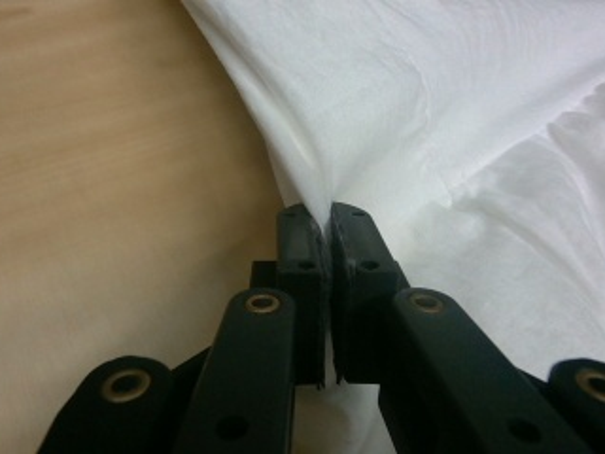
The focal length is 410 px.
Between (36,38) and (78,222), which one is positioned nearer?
(78,222)

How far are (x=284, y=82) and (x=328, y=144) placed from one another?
0.103 ft

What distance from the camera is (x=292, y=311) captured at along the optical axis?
2.78 inches

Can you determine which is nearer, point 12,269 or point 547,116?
point 12,269

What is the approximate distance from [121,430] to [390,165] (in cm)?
13.9

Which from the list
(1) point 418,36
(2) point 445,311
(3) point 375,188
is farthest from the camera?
(1) point 418,36

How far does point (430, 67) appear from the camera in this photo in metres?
0.20

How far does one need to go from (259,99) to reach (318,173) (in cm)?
3.7

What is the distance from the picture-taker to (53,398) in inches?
4.05

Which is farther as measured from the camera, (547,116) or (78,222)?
(547,116)

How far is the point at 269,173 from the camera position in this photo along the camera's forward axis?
15.5 cm

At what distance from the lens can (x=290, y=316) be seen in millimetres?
69

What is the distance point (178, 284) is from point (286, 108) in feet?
0.24

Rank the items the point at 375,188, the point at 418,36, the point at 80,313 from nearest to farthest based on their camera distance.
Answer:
the point at 80,313
the point at 375,188
the point at 418,36

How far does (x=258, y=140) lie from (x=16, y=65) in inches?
4.02

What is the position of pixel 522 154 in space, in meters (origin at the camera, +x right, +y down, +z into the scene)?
(0.105, -0.035, 0.202)

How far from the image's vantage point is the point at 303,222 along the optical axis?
0.10 metres

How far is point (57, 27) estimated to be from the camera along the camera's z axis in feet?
0.57

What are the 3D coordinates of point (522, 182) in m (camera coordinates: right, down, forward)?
(0.099, -0.020, 0.189)

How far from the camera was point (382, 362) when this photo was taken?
79 mm

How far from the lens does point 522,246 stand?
0.550 feet

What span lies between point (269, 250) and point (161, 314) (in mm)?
40

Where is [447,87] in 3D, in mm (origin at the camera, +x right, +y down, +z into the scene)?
(67, -65, 195)
